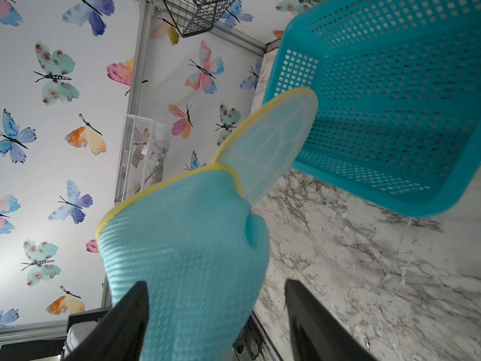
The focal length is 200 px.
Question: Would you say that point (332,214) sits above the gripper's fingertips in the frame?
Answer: Yes.

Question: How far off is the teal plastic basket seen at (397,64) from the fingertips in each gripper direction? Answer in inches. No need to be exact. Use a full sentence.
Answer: From the current fingertip position, the teal plastic basket is reached by moving 12 inches to the right, 4 inches up and 12 inches forward.

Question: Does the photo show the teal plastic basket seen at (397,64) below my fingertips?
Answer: No.

